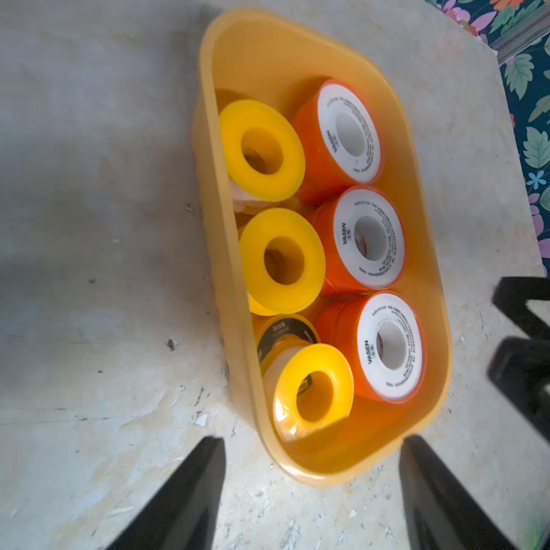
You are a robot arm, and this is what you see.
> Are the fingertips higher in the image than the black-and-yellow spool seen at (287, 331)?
no
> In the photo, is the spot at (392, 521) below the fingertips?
yes
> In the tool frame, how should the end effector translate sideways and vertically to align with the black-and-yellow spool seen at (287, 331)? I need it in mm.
left: 19; down: 26
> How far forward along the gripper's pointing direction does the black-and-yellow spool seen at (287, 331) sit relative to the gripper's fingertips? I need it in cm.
9.2
